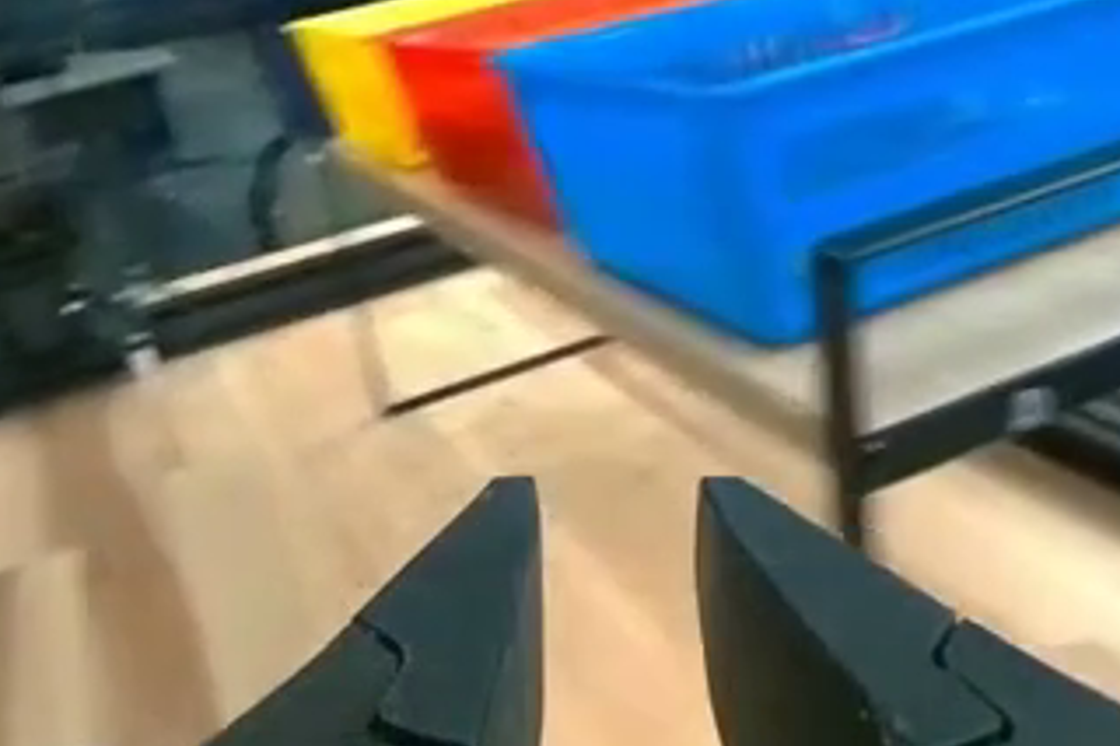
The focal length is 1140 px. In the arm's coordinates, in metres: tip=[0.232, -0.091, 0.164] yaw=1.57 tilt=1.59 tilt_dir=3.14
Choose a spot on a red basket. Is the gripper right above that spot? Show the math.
Red basket: at (463, 99)
Spot straight below the gripper: below the image
Offset right in the image ≈ -0.032 m
Offset up in the image ≈ 0.258 m
Image right, in the arm's axes = (cos(yaw), sin(yaw)) = (cos(1.57), sin(1.57)) = (0.001, 1.000)
Image up, in the arm's axes = (-sin(yaw), cos(yaw)) = (-1.000, 0.001)
Move = offset right · image right + offset up · image up = -0.032 · (0.001, 1.000) + 0.258 · (-1.000, 0.001) = (-0.258, -0.032) m
Target = tip + move = (0.232, -0.091) + (-0.258, -0.032) = (-0.026, -0.123) m
Length of the move = √((-0.258)² + (-0.032)²) = 0.260 m
Lined up (within 0.02 m)? 0.260 ≥ 0.02, so no
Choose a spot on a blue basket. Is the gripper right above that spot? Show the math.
Blue basket: at (775, 113)
Spot straight below the gripper: below the image
Offset right in the image ≈ 0.035 m
Offset up in the image ≈ 0.106 m
Image right, in the arm's axes = (cos(yaw), sin(yaw)) = (cos(1.57), sin(1.57)) = (0.001, 1.000)
Image up, in the arm's axes = (-sin(yaw), cos(yaw)) = (-1.000, 0.001)
Move = offset right · image right + offset up · image up = 0.035 · (0.001, 1.000) + 0.106 · (-1.000, 0.001) = (-0.106, 0.035) m
Target = tip + move = (0.232, -0.091) + (-0.106, 0.035) = (0.126, -0.056) m
Length of the move = √((-0.106)² + 0.035²) = 0.112 m
Lined up (within 0.02 m)? 0.112 ≥ 0.02, so no
